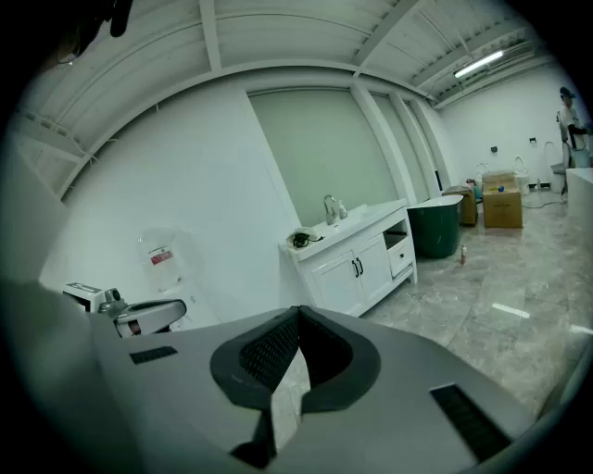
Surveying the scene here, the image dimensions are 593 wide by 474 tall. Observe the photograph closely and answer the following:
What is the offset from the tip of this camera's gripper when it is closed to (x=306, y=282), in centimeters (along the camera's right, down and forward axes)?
(5.5, 20.9, 67.7)

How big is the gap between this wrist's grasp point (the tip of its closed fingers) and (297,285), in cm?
124.3

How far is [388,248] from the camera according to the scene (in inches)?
38.75

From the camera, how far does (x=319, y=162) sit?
141.9cm

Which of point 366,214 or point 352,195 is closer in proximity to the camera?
point 366,214

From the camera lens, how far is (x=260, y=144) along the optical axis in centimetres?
111.2

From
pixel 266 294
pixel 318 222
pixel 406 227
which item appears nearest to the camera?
pixel 406 227

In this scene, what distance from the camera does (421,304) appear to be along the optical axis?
0.852 m

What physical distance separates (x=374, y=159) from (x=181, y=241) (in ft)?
7.836

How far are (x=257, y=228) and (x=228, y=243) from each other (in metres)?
0.280

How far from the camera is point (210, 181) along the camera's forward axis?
1.040 meters

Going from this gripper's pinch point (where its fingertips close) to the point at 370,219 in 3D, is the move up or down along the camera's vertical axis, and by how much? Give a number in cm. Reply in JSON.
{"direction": "up", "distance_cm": 16.9}

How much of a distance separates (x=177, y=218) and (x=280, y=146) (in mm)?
1216

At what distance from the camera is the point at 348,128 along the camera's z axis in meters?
1.497

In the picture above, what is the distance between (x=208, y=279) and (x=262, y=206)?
798mm

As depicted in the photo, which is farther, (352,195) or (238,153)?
(352,195)

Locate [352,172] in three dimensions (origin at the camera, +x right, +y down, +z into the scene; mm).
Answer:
(651, -775, 1520)

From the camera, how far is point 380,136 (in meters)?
1.542

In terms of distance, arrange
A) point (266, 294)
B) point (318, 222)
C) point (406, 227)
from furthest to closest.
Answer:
point (318, 222) > point (266, 294) > point (406, 227)

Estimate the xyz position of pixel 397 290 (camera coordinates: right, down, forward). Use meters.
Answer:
(0.951, 0.507, 1.133)

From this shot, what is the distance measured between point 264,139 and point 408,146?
2385 millimetres

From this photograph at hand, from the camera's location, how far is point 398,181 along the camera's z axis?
1.626 meters

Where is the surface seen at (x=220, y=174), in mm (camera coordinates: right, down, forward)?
(-669, -542, 1053)

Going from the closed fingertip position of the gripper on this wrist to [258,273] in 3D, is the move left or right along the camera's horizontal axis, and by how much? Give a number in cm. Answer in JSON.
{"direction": "left", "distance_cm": 34.5}

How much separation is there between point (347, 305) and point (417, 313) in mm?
593

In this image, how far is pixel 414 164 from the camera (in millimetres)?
1816
